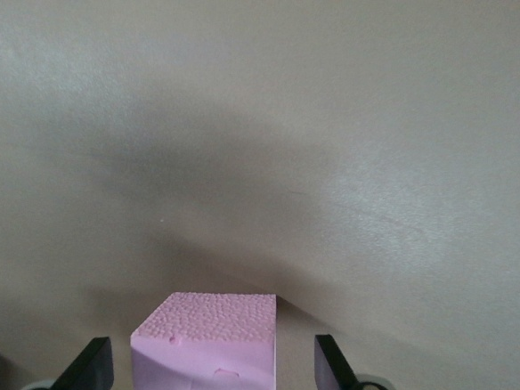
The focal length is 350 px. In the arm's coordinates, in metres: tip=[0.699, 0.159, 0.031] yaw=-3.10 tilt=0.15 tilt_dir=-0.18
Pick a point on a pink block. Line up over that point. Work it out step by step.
Pink block: pixel (204, 349)
Spot straight below the gripper: (214, 340)
Offset right in the picture ~ 0.001 m
Offset up in the picture ~ 0.008 m (measured in the arm's xy plane; from this camera angle, the point appears below the landing spot)
Picture right, in the arm's axes = (cos(yaw), sin(yaw)) = (cos(-3.10), sin(-3.10)) = (-0.999, -0.042)
Picture up, in the arm's axes = (-sin(yaw), cos(yaw)) = (0.042, -0.999)
Move = offset right * picture right + offset up * picture up = 0.001 * (-0.999, -0.042) + 0.008 * (0.042, -0.999) = (-0.001, -0.008) m
Target = tip + move = (0.699, 0.159) + (-0.001, -0.008) = (0.698, 0.151) m
Distance to move = sqrt((-0.001)**2 + (-0.008)**2) = 0.008 m
Lined up before moving (within 0.02 m)? 0.008 < 0.02, so yes
